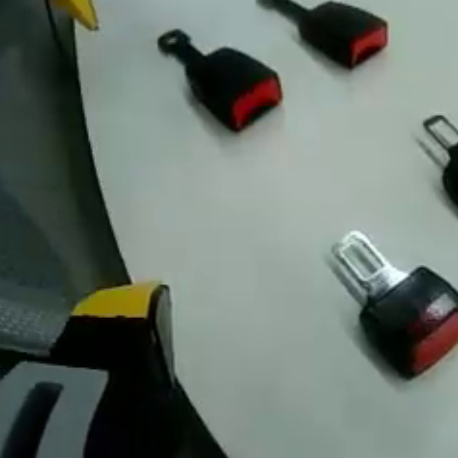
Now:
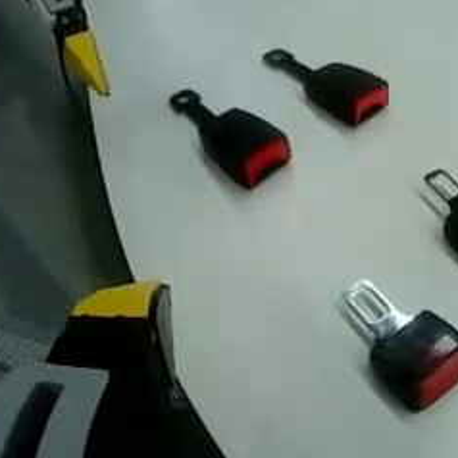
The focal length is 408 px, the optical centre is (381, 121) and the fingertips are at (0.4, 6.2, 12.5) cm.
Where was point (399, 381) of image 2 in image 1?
[392, 343]
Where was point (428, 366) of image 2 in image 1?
[423, 328]
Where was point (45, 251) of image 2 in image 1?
[25, 195]
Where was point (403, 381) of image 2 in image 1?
[395, 345]
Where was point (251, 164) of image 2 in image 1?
[239, 105]
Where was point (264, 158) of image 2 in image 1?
[254, 99]
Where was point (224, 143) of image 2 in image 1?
[211, 83]
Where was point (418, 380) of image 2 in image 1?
[412, 343]
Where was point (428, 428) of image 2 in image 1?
[421, 396]
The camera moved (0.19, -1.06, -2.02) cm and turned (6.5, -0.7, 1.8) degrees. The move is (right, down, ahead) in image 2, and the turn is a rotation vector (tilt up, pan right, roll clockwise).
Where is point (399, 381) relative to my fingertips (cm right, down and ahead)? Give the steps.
In image 1: (392, 343)
Lens distortion: too large to triangulate
Depth by eye ≈ 19.6 cm
Right of the camera ≈ 1.0 cm
Down from the camera ≈ 14.7 cm
From the fingertips = (right, down, depth) - fingertips = (1.0, 14.7, 19.6) - (0.4, 6.2, 12.5) = (0.6, 8.5, 7.1) cm
Between the fingers? no
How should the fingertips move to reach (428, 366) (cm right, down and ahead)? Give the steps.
In image 1: (423, 328)
Lens distortion: too large to triangulate
Depth by eye ≈ 19.7 cm
Right of the camera ≈ 2.6 cm
Down from the camera ≈ 13.7 cm
From the fingertips = (right, down, depth) - fingertips = (2.6, 13.7, 19.7) - (0.4, 6.2, 12.5) = (2.2, 7.5, 7.2) cm
Between the fingers? no
